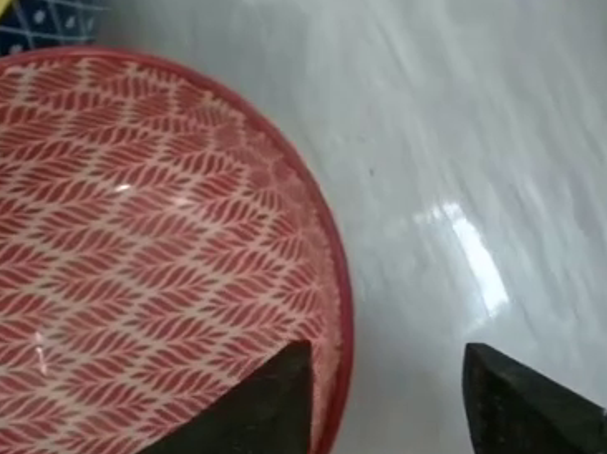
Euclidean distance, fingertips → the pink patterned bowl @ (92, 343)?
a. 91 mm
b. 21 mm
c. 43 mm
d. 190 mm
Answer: a
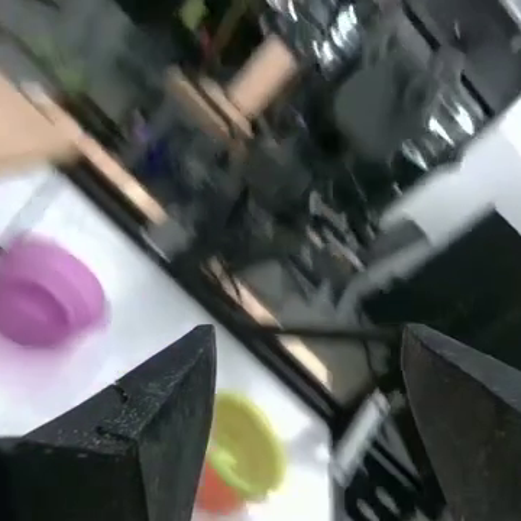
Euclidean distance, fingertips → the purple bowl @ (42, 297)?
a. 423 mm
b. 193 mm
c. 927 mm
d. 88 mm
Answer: a
